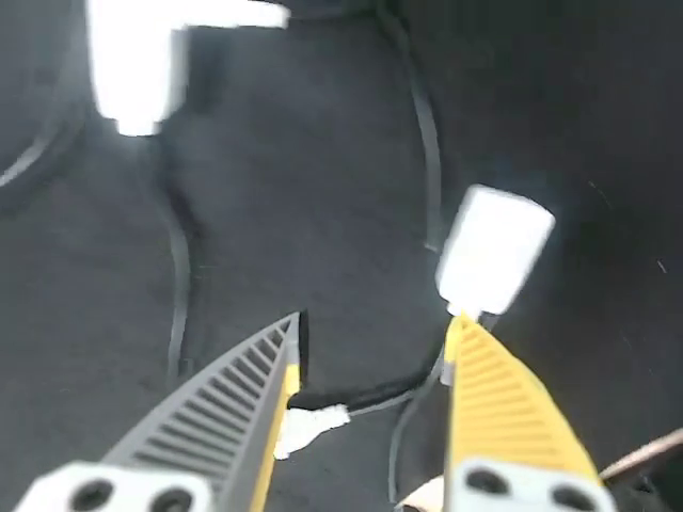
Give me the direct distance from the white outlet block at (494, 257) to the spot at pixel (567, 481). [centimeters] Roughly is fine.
13 cm

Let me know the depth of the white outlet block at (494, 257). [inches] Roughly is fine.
8 in

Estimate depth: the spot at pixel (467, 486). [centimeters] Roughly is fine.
7 cm

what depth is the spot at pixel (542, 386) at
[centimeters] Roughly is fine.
24 cm

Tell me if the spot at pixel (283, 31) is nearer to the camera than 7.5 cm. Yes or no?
no

